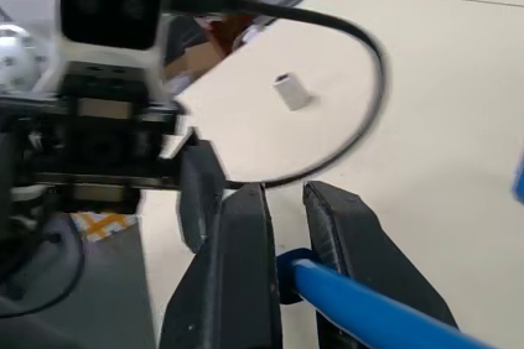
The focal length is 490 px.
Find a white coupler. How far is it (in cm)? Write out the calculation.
Location: (290, 90)
Edge pixels: (280, 75), (304, 107)
Span in pixels = sqrt((304 - 280)^2 + (107 - 75)^2) = 40 px
Actual span ≈ 4.0 cm
Distance = focal length * actual span / span in pixels = 490 * 4.0 / 40 = 49.0 cm
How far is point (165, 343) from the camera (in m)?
0.063
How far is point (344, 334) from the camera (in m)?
0.066
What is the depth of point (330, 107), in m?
0.442
